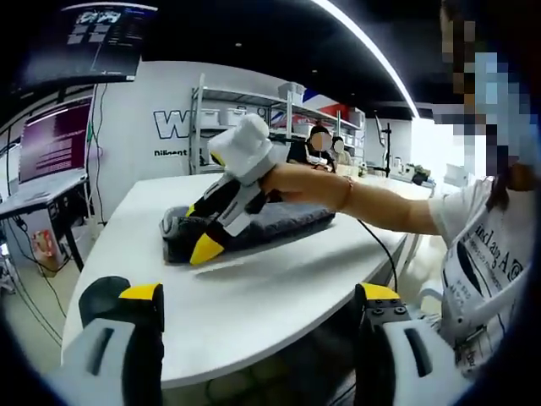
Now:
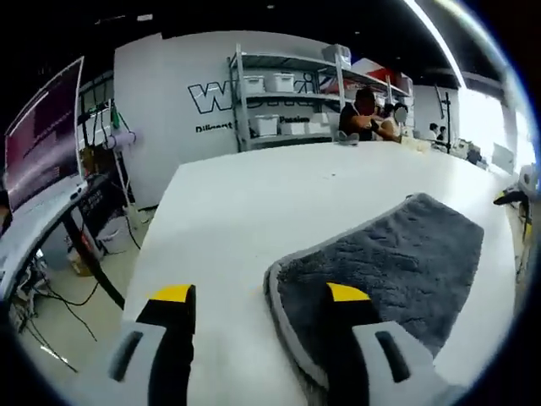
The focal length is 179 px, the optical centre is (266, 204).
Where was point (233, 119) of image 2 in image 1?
[188, 147]
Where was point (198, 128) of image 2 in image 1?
[156, 152]
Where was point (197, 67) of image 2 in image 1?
[164, 93]
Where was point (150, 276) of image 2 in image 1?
[115, 225]
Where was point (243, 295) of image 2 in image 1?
[155, 229]
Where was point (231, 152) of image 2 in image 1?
[183, 178]
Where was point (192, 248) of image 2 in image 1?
[138, 216]
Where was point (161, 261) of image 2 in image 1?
[121, 220]
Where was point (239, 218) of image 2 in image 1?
[166, 207]
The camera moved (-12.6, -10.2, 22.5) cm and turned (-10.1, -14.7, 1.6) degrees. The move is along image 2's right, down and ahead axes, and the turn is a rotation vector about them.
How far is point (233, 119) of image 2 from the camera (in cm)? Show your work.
Same point in image 1: (188, 147)
Lens distortion: too large to triangulate
Depth ≈ 231.8 cm
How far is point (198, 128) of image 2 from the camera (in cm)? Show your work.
Same point in image 1: (156, 152)
Lens distortion: too large to triangulate
Depth ≈ 217.9 cm
